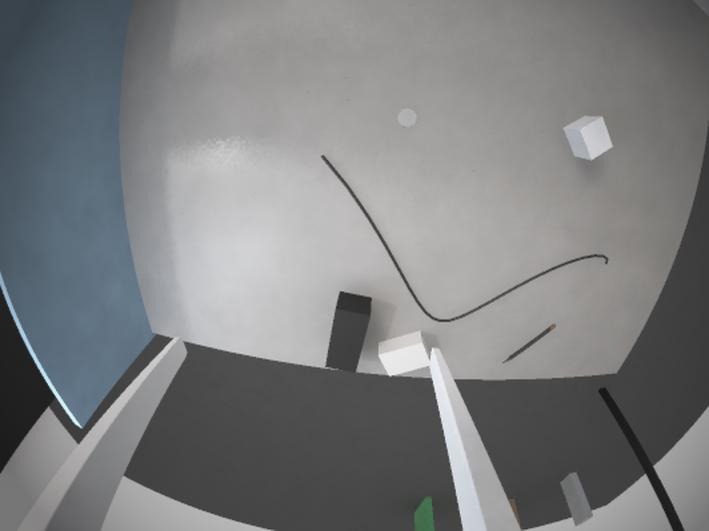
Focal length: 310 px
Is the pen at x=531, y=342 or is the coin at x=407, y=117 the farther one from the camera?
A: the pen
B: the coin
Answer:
A
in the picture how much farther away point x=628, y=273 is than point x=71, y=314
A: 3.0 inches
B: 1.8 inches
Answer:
A
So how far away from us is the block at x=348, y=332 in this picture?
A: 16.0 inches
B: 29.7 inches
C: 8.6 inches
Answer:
A
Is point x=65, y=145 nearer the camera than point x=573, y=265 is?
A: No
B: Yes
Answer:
B
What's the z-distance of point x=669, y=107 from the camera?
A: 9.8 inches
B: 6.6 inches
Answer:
A
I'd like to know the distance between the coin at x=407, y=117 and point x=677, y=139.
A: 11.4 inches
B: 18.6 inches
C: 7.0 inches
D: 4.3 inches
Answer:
B
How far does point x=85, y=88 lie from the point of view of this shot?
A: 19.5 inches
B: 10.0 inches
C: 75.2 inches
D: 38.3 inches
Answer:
B
